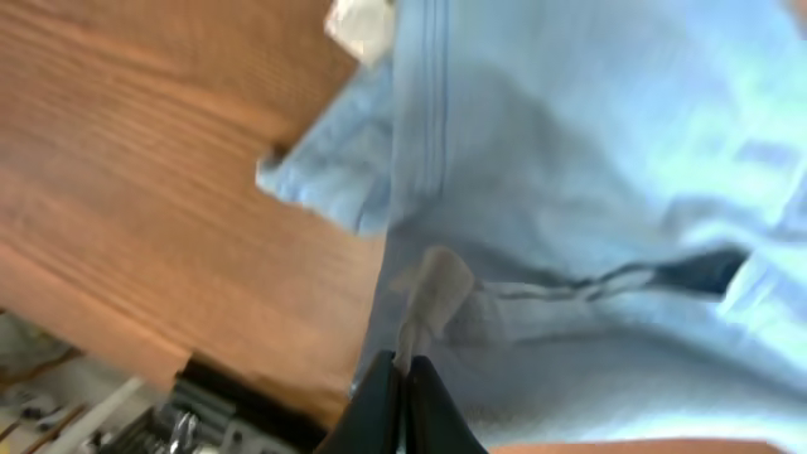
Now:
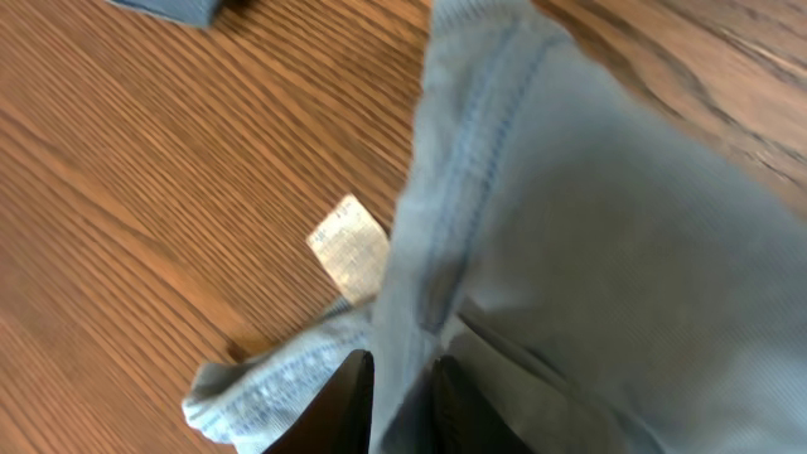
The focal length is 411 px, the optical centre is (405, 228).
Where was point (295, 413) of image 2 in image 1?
[345, 161]
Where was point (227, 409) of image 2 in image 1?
[294, 162]
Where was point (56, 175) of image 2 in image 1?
[74, 44]
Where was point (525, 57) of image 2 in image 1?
out of view
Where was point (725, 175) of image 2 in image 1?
out of view
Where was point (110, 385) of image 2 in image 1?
[174, 226]
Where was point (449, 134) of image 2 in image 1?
out of view
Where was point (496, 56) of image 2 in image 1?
out of view
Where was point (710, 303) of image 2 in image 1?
out of view
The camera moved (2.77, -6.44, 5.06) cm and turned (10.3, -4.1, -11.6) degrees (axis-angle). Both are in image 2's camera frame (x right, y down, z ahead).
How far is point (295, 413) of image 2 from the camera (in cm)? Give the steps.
Same point in image 1: (345, 161)
Lens distortion: small
Corrected for the turn = (345, 161) rotated by (-10.3, 4.1, 11.6) degrees = (382, 228)
Parallax in y = 228 - 413 = -185 px
Pixels from centre = 228 - 228 = 0 px
Depth = (focal length * move down - pixels from centre * move ahead) / parallax = (411 * (-6.44) - 0 * 5.06) / (-185) = (-2646.84 - 0) / (-185) = -2646.84 / (-185) = 14.3 cm
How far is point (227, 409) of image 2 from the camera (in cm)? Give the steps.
Same point in image 1: (294, 162)
Lens distortion: small
Corrected for the turn = (294, 162) rotated by (-10.3, 4.1, 11.6) degrees = (334, 219)
Parallax in y = 219 - 409 = -190 px
Pixels from centre = 219 - 228 = -9 px
Depth = (focal length * move down - pixels from centre * move ahead) / parallax = (411 * (-6.44) - (-9) * 5.06) / (-190) = (-2646.84 - (-45.54)) / (-190) = -2601.3 / (-190) = 13.7 cm
